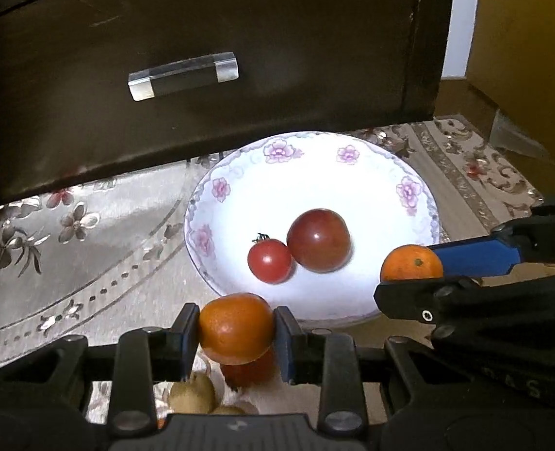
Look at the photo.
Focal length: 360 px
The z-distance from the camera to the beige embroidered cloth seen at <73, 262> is 25.9 centimeters.
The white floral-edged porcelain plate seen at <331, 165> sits 30.1 centimeters from the camera.
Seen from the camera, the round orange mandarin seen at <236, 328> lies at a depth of 13.0 centimeters.
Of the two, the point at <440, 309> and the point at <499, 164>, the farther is the point at <499, 164>.
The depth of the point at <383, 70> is 32.3 centimeters.
